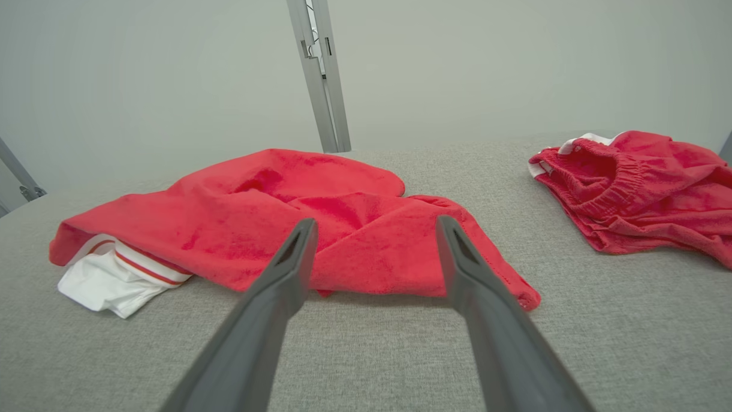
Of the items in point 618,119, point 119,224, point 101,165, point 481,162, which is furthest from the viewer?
point 101,165

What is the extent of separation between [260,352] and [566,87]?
0.805 meters

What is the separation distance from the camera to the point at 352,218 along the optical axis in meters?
0.238

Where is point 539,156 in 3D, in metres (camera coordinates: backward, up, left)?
(-0.294, 0.050, -0.175)

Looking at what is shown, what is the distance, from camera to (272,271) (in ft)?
0.272

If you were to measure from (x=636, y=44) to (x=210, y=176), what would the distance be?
84.0cm

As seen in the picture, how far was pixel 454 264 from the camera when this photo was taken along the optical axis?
86 millimetres

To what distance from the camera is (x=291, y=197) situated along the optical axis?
0.291 m

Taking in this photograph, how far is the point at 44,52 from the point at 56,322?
828 millimetres

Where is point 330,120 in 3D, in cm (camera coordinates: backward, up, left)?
(-72.6, 21.0, 8.8)

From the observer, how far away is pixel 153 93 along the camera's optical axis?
0.708 m

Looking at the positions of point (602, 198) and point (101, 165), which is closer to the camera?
point (602, 198)

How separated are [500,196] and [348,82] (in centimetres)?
49.6

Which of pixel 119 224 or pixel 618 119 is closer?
pixel 119 224

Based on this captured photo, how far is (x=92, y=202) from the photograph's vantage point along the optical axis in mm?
417

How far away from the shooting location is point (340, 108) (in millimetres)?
706

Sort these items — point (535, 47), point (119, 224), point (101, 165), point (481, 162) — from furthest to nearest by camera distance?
point (101, 165), point (535, 47), point (481, 162), point (119, 224)

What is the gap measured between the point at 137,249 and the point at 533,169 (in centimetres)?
38.1

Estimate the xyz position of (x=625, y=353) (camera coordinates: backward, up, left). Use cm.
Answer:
(-16.9, -8.7, -15.4)

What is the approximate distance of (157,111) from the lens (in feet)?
2.415

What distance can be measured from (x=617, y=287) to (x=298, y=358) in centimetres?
22.4

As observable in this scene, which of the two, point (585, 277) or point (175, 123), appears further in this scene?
point (175, 123)

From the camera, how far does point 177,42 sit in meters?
0.640
